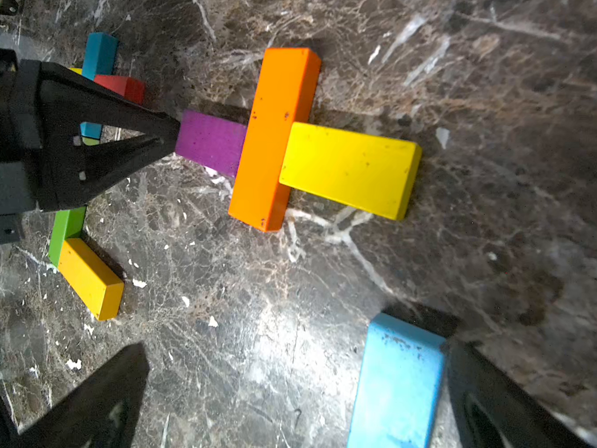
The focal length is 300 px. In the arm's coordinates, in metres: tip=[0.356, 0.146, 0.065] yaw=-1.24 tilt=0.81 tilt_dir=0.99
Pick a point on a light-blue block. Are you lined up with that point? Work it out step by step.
Light-blue block: pixel (399, 380)
Going straight down, the gripper lands at: (355, 319)
Error right in the picture ≈ 0.024 m
Error up in the picture ≈ -0.014 m
Picture right, in the arm's axes = (cos(yaw), sin(yaw)) = (cos(-1.24), sin(-1.24)) = (0.325, -0.946)
Picture up, in the arm's axes = (-sin(yaw), cos(yaw)) = (0.946, 0.325)
Move = error right * picture right + error up * picture up = 0.024 * (0.325, -0.946) + (-0.014) * (0.946, 0.325) = (-0.005, -0.027) m
New position = tip + move = (0.356, 0.146) + (-0.005, -0.027) = (0.351, 0.119) m
Distance to move = sqrt((-0.005)^2 + (-0.027)^2) = 0.027 m
Lined up (within 0.02 m)? 0.027 >= 0.02, so no
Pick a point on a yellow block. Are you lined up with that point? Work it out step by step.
Yellow block: pixel (348, 168)
Going straight down, the gripper lands at: (355, 319)
Error right in the picture ≈ 0.006 m, after correcting for the viewing angle (in raw pixels, the point is left of the landing spot)
Error up in the picture ≈ 0.064 m
Picture right, in the arm's axes = (cos(yaw), sin(yaw)) = (cos(-1.24), sin(-1.24)) = (0.325, -0.946)
Picture up, in the arm's axes = (-sin(yaw), cos(yaw)) = (0.946, 0.325)
Move = error right * picture right + error up * picture up = 0.006 * (0.325, -0.946) + 0.064 * (0.946, 0.325) = (0.062, 0.015) m
New position = tip + move = (0.356, 0.146) + (0.062, 0.015) = (0.418, 0.161) m
Distance to move = sqrt(0.062^2 + 0.015^2) = 0.064 m
Lined up (within 0.02 m)? 0.064 >= 0.02, so no
